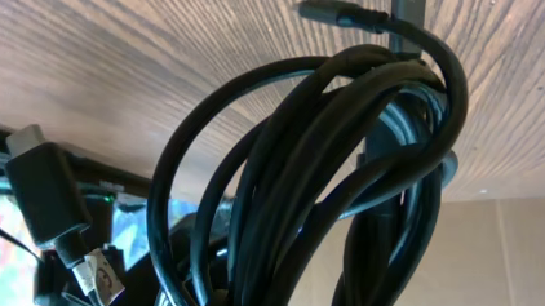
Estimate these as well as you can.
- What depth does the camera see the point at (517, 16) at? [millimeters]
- About 200 millimeters from the camera.
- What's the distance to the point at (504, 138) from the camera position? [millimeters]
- Approximately 406 millimeters.
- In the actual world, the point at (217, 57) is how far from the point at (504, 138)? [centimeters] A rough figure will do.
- Somewhere around 31 centimeters.
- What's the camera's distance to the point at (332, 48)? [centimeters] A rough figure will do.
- Estimated at 22 centimeters.
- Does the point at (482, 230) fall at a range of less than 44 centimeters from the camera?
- no
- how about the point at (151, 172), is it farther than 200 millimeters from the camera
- yes
